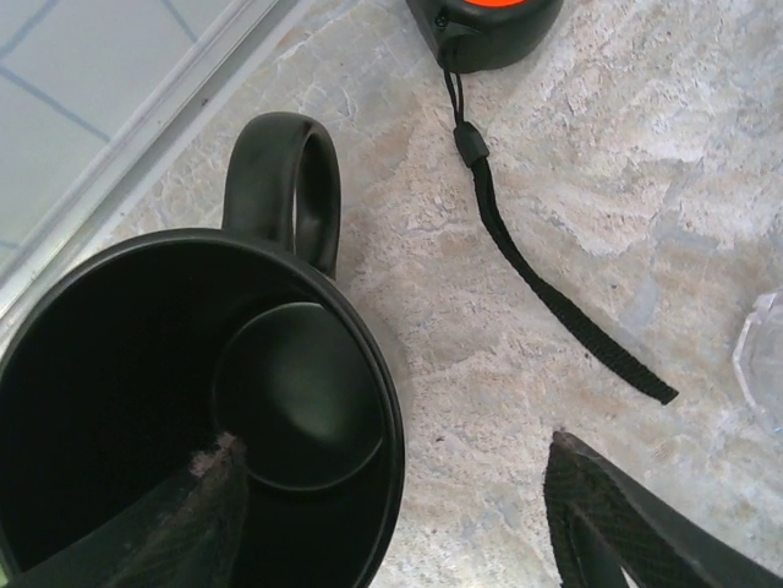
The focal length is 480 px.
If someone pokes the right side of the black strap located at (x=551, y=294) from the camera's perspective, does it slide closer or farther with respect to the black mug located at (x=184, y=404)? Closer
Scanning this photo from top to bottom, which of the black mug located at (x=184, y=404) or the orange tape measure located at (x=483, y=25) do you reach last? The black mug
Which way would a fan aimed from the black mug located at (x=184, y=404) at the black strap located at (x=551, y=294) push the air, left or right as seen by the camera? Right
